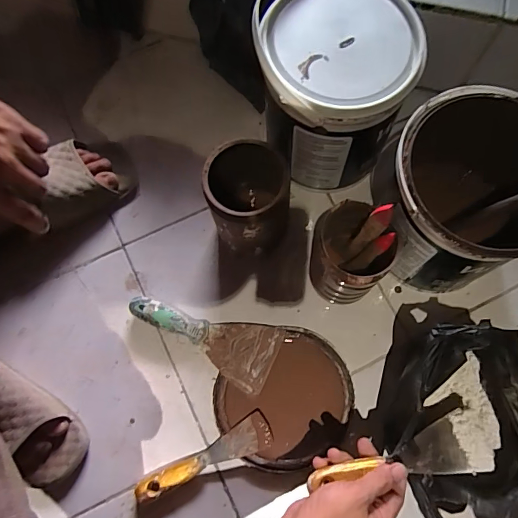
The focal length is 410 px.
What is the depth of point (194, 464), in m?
0.503
